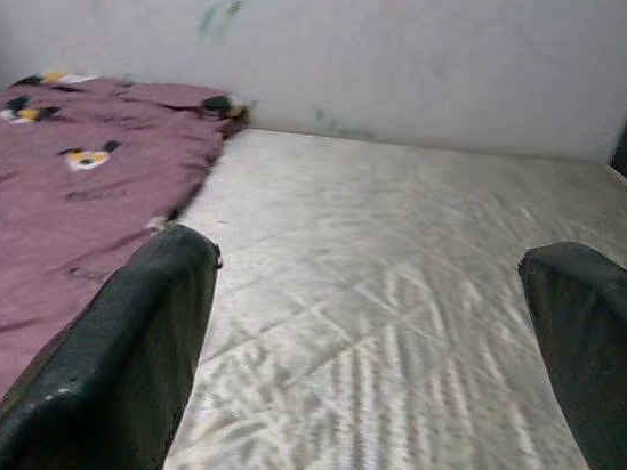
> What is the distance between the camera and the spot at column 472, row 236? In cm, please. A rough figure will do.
Its depth is about 91 cm.
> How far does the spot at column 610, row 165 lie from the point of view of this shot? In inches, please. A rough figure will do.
Roughly 50 in from the viewpoint.
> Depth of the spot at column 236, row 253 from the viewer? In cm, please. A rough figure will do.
Close to 80 cm.
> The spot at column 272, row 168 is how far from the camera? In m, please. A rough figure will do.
It's about 1.09 m away.
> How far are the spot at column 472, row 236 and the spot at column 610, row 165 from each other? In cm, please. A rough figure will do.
I get 67 cm.
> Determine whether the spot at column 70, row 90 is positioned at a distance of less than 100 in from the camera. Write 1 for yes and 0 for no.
1
